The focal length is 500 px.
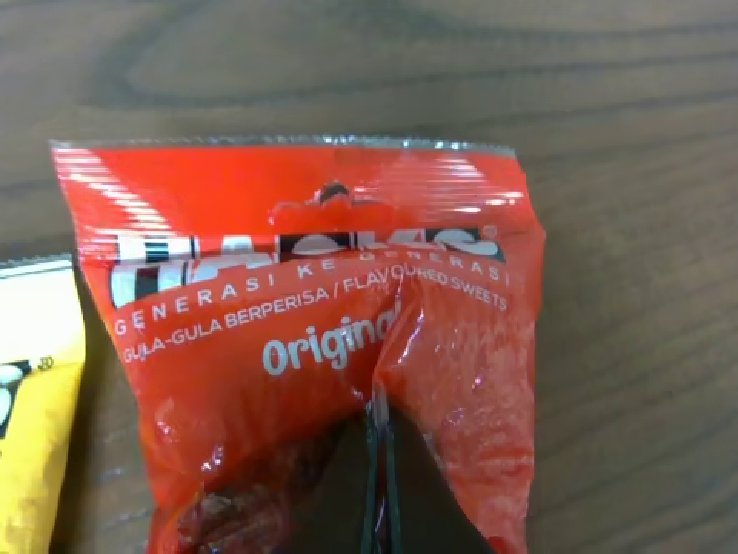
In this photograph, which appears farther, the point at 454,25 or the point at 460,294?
the point at 454,25

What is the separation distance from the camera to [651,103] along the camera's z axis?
164 mm

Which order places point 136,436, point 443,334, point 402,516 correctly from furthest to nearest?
point 136,436
point 443,334
point 402,516

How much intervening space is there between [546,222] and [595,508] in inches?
3.12

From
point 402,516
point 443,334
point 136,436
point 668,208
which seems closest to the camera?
point 402,516

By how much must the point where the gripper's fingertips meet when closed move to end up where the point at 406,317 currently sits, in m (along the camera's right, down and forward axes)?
(0.007, -0.026, 0.012)

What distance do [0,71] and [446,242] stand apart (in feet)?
0.536

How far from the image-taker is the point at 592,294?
14.3cm

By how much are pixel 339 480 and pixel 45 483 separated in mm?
82

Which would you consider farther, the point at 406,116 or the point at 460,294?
the point at 406,116

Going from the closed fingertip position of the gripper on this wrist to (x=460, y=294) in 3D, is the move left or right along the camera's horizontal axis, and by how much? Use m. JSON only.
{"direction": "right", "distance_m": 0.020}

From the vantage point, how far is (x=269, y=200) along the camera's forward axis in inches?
4.96

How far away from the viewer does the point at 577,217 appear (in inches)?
5.92

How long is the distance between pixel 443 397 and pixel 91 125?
14.2 centimetres

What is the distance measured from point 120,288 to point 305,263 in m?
0.043

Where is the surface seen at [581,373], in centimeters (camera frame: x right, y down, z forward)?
(5.8, 2.6, 13.5)

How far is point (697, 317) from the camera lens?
0.140m

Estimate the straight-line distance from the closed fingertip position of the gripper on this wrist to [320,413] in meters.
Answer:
0.015

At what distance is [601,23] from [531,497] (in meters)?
0.159

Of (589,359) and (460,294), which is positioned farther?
(589,359)

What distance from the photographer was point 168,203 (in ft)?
0.410

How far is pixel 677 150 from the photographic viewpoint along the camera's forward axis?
15.8 centimetres

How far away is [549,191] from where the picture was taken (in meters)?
0.153

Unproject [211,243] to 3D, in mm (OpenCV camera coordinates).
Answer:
(-39, -8, 123)

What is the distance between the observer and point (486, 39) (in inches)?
6.80

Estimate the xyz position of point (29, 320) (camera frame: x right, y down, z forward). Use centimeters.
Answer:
(-8.4, 1.1, 12.3)

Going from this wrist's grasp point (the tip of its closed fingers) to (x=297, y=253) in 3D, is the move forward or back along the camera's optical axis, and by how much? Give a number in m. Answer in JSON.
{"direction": "forward", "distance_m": 0.027}
